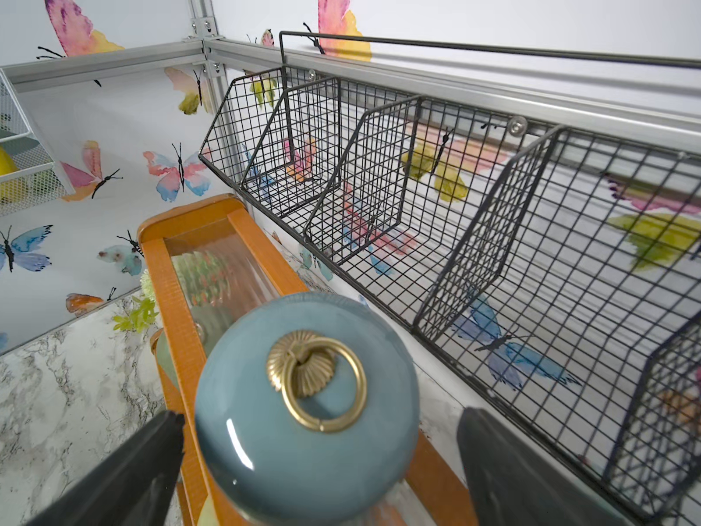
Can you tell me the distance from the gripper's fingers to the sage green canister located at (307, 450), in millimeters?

16 millimeters

